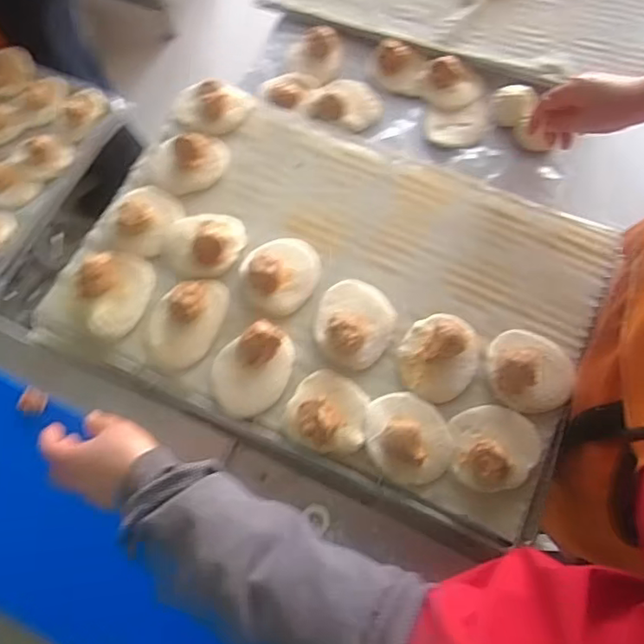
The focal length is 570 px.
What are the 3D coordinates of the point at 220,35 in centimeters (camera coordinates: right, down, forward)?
(-36.8, -103.6, 207.4)

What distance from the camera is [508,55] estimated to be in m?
0.844

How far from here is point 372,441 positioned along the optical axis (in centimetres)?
60.4

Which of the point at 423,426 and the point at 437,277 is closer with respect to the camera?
the point at 423,426

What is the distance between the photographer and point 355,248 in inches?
27.56

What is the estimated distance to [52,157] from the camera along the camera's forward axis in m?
0.977

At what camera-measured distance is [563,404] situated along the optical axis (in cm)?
62.6

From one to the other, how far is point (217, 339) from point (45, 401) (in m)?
0.204

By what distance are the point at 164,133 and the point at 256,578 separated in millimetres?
612

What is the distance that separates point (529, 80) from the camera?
2.731 ft

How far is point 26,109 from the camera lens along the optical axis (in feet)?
3.259

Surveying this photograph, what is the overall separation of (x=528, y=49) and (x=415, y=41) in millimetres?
168

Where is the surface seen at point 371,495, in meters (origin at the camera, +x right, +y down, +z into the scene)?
(0.053, 0.185, 0.609)

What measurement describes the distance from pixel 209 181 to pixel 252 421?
32.0 centimetres

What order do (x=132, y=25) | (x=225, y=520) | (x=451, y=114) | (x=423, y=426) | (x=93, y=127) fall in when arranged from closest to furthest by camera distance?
(x=225, y=520) → (x=423, y=426) → (x=451, y=114) → (x=93, y=127) → (x=132, y=25)

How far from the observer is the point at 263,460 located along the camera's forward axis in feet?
2.054

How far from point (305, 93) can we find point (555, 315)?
475 millimetres

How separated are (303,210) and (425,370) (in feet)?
0.836

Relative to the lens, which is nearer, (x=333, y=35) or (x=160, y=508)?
(x=160, y=508)

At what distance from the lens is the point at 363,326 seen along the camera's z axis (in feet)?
2.145

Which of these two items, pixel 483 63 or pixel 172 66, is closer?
pixel 483 63

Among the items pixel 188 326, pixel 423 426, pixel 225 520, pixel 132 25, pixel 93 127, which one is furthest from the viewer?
pixel 132 25

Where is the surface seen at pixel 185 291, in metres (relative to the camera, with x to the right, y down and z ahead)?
(-0.154, -0.035, 0.649)
